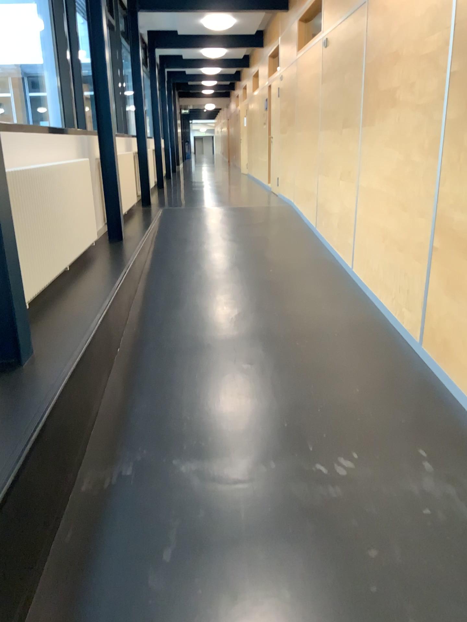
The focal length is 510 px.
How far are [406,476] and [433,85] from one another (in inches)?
88.1

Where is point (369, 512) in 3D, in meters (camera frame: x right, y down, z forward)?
(0.56, 0.85, 2.11)

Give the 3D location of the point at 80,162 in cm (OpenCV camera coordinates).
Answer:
(-127, -118, 430)

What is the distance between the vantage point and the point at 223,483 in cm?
229

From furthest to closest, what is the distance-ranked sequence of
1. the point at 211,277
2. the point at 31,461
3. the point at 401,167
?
the point at 211,277
the point at 401,167
the point at 31,461

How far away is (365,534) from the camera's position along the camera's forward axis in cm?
199

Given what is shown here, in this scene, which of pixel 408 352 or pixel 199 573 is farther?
pixel 408 352

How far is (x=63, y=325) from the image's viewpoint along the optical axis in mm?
2857

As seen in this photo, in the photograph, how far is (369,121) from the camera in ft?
13.8

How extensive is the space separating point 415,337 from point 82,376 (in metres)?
2.23

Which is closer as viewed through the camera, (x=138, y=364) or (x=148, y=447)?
(x=148, y=447)

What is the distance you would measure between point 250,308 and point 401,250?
1.25 metres

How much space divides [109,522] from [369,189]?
3.30 m

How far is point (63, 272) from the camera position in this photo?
12.8 ft

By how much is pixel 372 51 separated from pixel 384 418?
295cm

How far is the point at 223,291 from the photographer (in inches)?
179

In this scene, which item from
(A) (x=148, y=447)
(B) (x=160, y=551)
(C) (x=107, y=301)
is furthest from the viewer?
(C) (x=107, y=301)

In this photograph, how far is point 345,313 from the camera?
4.05 metres

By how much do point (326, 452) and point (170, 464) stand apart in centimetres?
75

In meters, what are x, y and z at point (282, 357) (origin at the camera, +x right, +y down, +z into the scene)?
(0.33, 0.35, 3.43)

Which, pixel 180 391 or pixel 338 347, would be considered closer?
pixel 180 391

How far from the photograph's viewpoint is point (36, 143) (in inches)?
137

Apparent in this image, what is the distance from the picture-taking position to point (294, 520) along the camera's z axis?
207 centimetres
